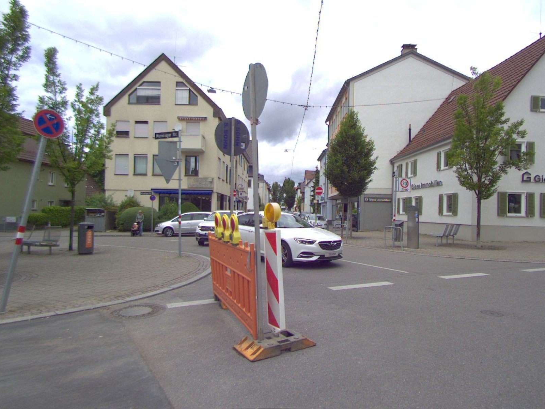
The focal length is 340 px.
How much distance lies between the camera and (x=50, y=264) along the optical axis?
28.5 feet

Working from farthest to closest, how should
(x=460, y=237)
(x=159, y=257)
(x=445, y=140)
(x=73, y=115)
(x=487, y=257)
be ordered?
1. (x=445, y=140)
2. (x=460, y=237)
3. (x=73, y=115)
4. (x=487, y=257)
5. (x=159, y=257)

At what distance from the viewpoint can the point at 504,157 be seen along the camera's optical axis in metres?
16.9

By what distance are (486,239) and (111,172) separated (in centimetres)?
2812

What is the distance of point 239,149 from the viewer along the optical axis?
18.2ft

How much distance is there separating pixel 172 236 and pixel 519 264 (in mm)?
15850

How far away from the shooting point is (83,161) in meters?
13.2

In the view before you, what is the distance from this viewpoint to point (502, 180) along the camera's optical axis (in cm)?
1714

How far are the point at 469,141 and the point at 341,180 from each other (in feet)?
21.2

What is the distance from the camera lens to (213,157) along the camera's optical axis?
95.7ft

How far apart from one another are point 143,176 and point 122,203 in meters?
3.57

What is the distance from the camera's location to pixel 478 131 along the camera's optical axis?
47.1 ft

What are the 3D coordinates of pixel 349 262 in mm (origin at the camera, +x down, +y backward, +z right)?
(1569, -9469, 2186)

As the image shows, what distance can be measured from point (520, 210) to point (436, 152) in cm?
533

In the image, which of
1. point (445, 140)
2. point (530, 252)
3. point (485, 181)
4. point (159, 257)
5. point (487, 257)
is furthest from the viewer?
point (445, 140)

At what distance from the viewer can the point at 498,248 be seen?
12.9 m

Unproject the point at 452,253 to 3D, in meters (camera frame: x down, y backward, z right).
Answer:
(1.64, -11.60, 6.23)

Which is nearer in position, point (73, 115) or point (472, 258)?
point (472, 258)

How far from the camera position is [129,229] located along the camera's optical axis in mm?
25902

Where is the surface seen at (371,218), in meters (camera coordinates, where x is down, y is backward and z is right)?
(1.13, -27.09, 7.99)

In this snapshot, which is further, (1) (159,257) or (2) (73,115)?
(2) (73,115)

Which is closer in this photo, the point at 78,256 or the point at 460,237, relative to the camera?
the point at 78,256

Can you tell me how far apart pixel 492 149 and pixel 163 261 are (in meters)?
14.8
